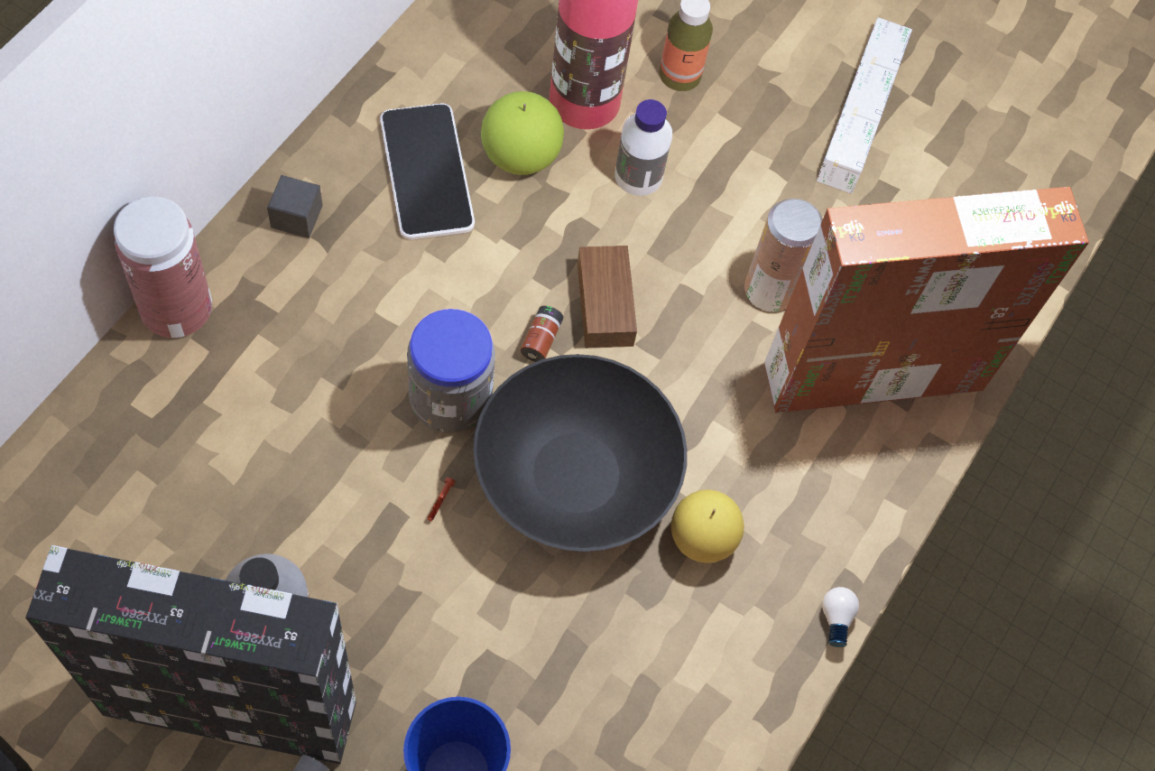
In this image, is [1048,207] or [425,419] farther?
[425,419]

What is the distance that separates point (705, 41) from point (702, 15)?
0.036m

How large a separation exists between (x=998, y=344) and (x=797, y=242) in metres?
0.209

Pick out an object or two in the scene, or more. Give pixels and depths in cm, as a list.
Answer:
- phone [427,171]: 159.3 cm
- block [295,206]: 152.6 cm

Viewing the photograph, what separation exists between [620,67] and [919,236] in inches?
16.65

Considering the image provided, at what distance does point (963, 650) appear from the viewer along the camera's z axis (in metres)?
2.247

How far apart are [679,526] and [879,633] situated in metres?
0.941

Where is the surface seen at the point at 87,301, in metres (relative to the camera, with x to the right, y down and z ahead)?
(-0.448, -0.077, 1.430)

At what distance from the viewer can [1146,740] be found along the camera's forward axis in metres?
2.210

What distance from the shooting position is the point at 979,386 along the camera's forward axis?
5.019 ft

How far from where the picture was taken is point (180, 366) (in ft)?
4.876

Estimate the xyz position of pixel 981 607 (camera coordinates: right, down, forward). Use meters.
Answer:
(0.589, 0.323, 2.278)

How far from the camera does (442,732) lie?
4.337ft

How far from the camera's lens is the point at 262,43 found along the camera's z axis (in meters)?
1.452

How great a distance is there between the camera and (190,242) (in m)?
1.393

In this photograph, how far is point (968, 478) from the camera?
2367 millimetres

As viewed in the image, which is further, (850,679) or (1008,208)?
(850,679)
